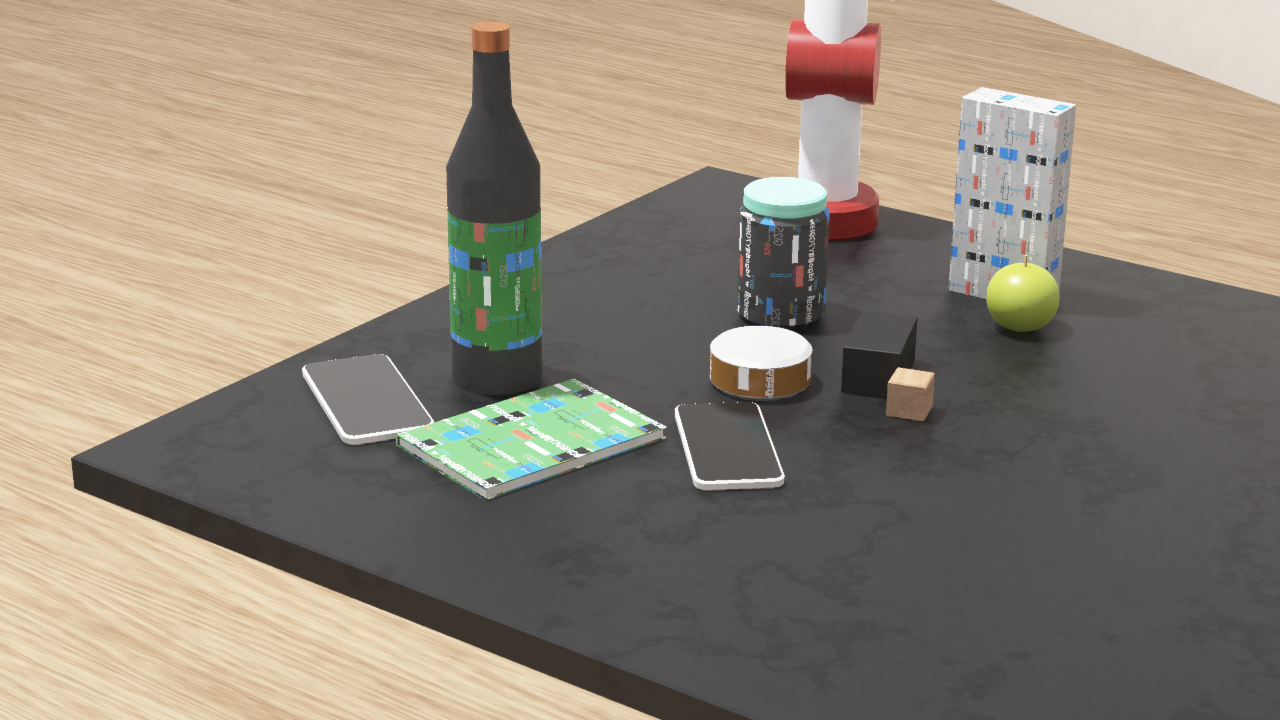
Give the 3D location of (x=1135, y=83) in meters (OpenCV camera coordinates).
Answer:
(1.126, -0.628, 4.988)

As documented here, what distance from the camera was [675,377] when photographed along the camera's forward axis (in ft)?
6.065

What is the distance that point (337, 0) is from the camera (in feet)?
18.441

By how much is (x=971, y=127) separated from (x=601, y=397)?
44.4cm

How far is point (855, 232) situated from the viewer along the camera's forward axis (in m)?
2.153

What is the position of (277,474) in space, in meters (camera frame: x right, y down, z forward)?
(-0.277, 0.087, 1.675)

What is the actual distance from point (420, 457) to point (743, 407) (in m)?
0.267

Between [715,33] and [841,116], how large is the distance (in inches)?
129.21

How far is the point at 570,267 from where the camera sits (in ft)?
6.833

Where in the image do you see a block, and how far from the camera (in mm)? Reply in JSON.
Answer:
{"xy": [877, 352], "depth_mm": 1800}

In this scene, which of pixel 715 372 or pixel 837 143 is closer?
pixel 715 372

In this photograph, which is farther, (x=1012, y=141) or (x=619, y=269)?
(x=619, y=269)

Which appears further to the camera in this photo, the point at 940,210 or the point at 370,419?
the point at 940,210

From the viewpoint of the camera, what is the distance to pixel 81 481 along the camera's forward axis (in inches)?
67.09

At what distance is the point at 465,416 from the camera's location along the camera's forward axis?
1.750 metres

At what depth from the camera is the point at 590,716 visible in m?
2.560

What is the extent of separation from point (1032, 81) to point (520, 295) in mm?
3410

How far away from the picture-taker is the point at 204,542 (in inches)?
115.84
